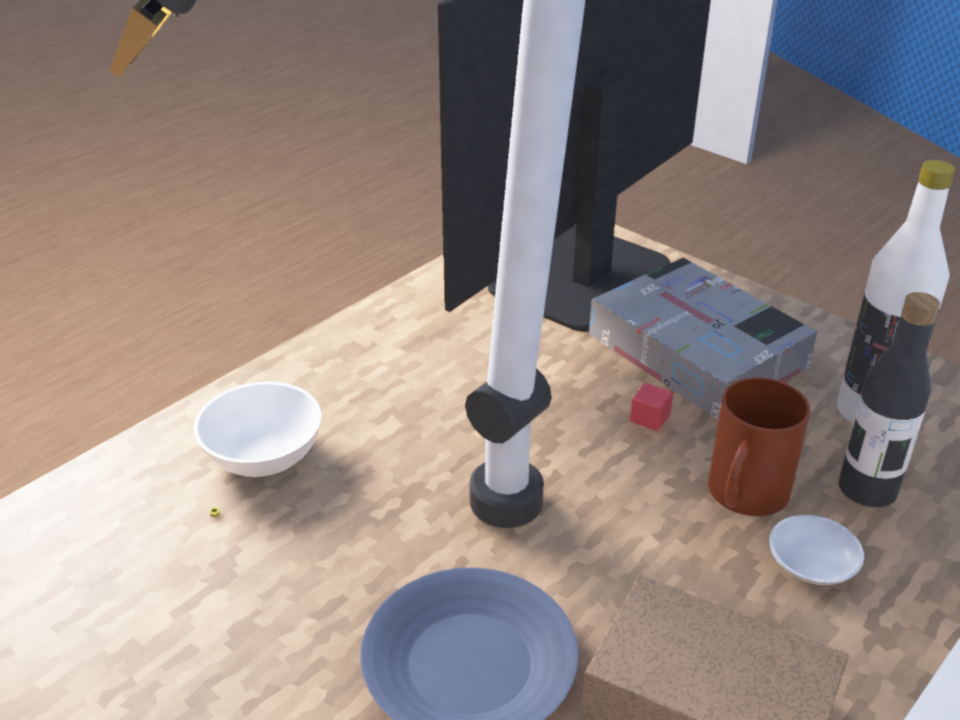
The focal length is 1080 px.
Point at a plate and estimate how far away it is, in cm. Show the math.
Pixel: (469, 649)
Edge pixels: (362, 643), (576, 643)
Apparent size = 576 - 362 = 214 px
Physical size ≈ 18.5 cm
Distance = focal length × physical size / apparent size = 1080 × 18.5 / 214 = 93.4 cm
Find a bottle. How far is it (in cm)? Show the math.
Pixel: (891, 409)
Edge pixels: (862, 390), (925, 408)
Apparent size = √((925 - 862)² + (408 - 390)²) = 66 px
Physical size ≈ 5.9 cm
Distance = focal length × physical size / apparent size = 1080 × 5.9 / 66 = 96.5 cm
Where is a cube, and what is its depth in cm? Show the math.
Pixel: (651, 406)
Edge pixels: (644, 426), (658, 387)
Apparent size = √((658 - 644)² + (426 - 387)²) = 41 px
Physical size ≈ 4.6 cm
Distance = focal length × physical size / apparent size = 1080 × 4.6 / 41 = 121.2 cm
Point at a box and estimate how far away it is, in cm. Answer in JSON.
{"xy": [699, 332], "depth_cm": 124.9}
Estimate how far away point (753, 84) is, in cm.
351.1
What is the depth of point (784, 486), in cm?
106.9
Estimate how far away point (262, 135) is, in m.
3.853
